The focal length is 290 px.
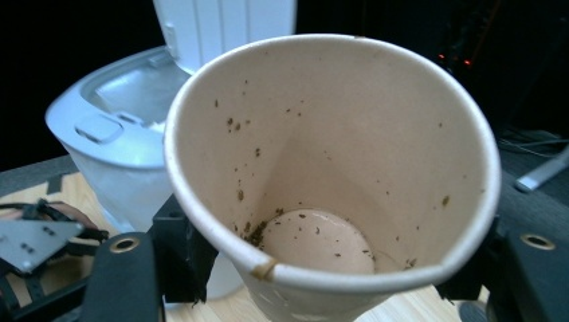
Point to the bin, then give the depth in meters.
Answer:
(114, 134), 0.209 meters

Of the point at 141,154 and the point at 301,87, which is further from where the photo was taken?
the point at 141,154

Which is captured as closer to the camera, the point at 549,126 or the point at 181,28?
the point at 181,28

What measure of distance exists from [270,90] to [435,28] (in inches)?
61.51

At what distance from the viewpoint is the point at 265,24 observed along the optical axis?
26.6 centimetres

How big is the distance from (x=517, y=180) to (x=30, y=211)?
181.0cm

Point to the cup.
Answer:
(322, 175)

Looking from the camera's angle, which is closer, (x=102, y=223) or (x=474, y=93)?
(x=102, y=223)

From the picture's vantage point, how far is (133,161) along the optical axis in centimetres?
19.4

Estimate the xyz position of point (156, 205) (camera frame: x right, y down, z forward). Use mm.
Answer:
(-95, 34, 217)

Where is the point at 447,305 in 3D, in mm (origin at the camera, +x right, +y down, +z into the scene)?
(206, 182, 365)

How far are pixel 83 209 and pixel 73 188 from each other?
6.3 cm

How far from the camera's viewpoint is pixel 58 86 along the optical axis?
0.782 meters

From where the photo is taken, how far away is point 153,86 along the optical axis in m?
0.340

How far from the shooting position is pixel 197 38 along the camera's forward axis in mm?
315

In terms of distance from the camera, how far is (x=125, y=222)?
0.264 meters

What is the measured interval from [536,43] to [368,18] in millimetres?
775

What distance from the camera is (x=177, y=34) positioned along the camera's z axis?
327 mm

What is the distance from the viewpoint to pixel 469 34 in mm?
1663
